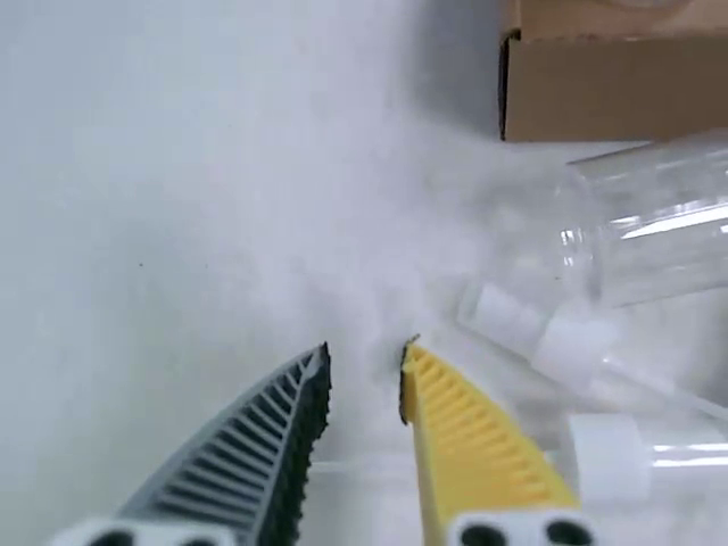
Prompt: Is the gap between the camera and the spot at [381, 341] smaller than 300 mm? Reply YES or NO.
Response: YES

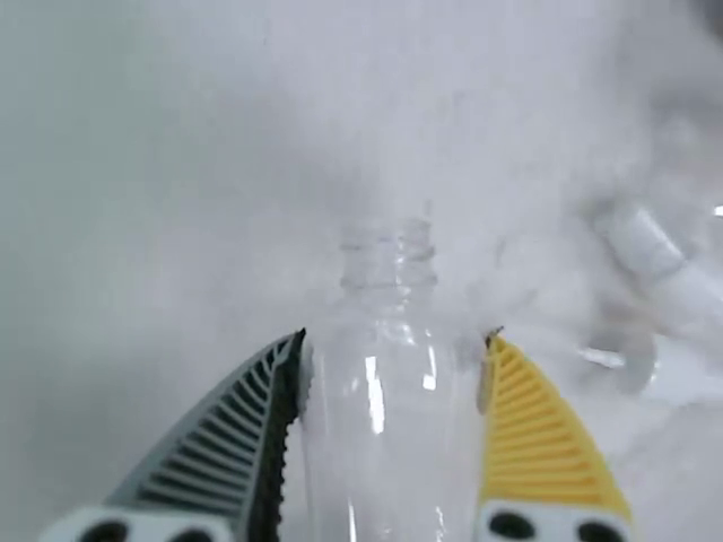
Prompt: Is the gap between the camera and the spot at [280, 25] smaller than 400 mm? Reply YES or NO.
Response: YES

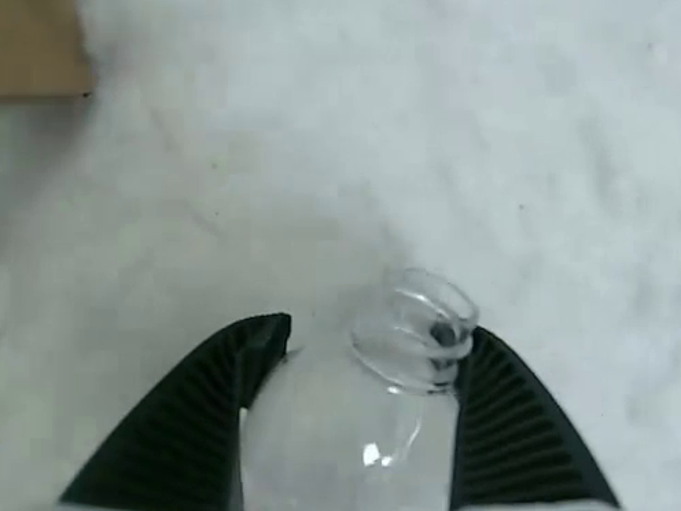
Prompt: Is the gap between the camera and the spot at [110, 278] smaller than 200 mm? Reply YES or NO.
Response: YES

